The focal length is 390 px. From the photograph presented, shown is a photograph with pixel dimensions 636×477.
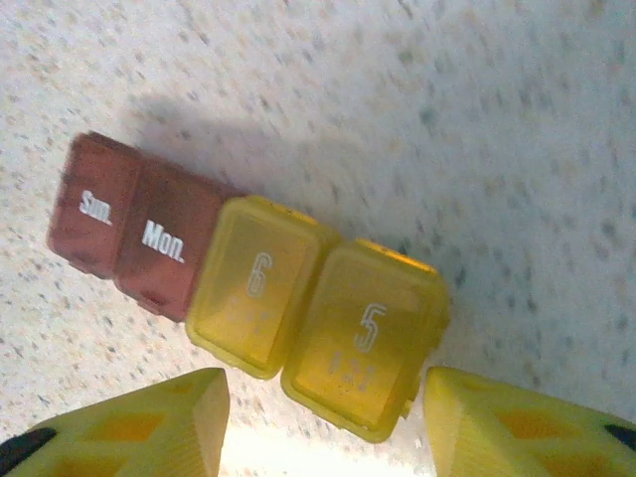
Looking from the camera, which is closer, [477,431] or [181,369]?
[477,431]

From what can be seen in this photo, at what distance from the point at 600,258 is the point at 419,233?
0.042m

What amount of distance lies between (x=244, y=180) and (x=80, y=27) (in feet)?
0.302

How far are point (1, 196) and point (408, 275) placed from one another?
0.175 metres

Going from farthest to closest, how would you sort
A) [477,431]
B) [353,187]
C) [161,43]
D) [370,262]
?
[161,43]
[353,187]
[370,262]
[477,431]

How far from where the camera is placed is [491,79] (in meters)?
0.097

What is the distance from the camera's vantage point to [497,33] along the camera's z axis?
96 millimetres

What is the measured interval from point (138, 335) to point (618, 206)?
149 millimetres

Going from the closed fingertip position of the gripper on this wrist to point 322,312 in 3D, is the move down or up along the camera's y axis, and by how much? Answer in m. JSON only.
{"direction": "up", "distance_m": 0.018}

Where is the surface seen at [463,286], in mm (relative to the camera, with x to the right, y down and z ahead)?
(38, 12, 101)

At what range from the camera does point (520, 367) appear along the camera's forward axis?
0.320ft

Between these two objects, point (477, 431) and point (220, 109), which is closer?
point (477, 431)

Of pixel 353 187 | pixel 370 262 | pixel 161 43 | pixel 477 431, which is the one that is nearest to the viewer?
pixel 477 431

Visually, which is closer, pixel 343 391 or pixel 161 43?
pixel 343 391

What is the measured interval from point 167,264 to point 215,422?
43mm

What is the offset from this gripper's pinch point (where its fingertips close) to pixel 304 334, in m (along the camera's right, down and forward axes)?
(-0.005, -0.013, 0.000)

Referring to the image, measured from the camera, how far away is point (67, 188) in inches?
4.56

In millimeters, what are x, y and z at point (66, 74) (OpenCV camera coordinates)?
(-97, -64, 147)

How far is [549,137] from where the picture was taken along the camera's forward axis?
3.68 inches

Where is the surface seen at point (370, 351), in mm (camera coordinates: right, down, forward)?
(11, 25, 88)

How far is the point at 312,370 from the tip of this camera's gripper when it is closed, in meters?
0.005

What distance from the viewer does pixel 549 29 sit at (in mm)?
93

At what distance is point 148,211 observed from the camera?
0.106 metres

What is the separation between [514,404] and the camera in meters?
0.071

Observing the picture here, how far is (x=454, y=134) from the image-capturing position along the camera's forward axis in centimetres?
10.1

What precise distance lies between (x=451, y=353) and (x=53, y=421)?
0.292 ft

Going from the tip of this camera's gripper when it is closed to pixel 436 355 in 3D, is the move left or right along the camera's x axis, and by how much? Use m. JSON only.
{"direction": "right", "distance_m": 0.030}
